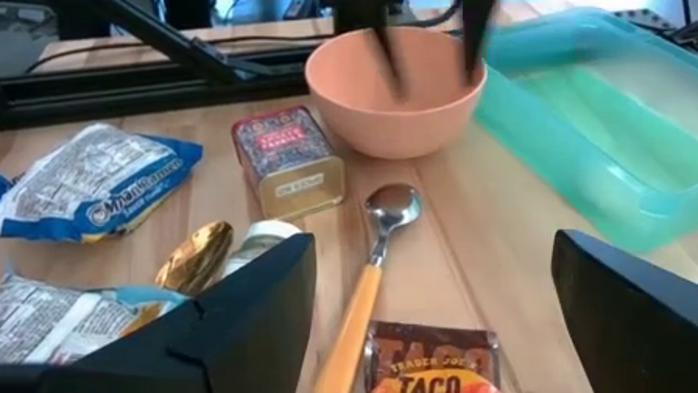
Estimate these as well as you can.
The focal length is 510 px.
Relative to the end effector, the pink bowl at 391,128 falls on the left.
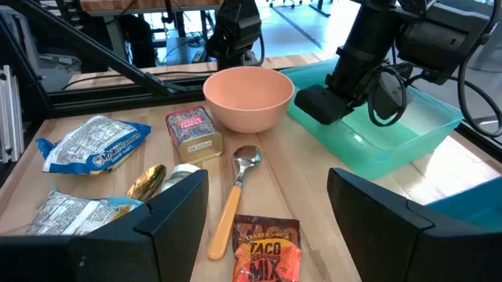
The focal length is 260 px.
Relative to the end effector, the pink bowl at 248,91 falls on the left.
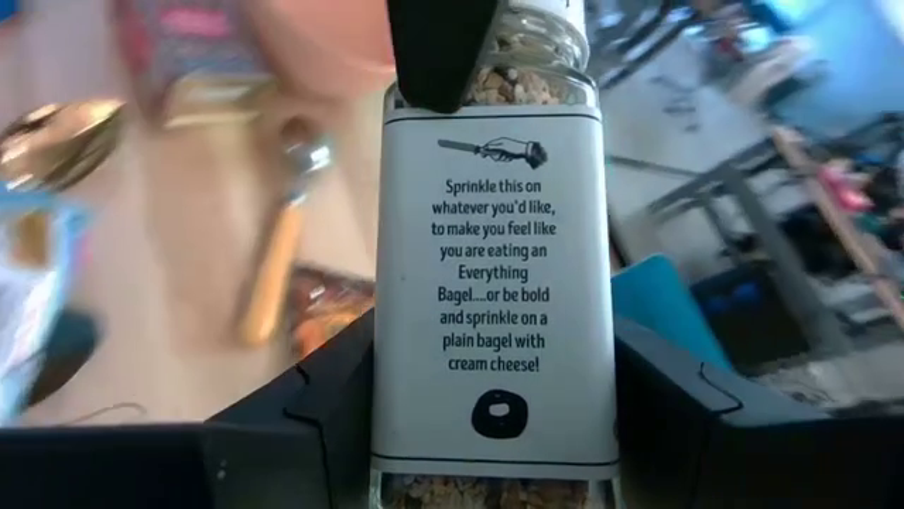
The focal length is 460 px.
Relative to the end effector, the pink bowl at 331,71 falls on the left.
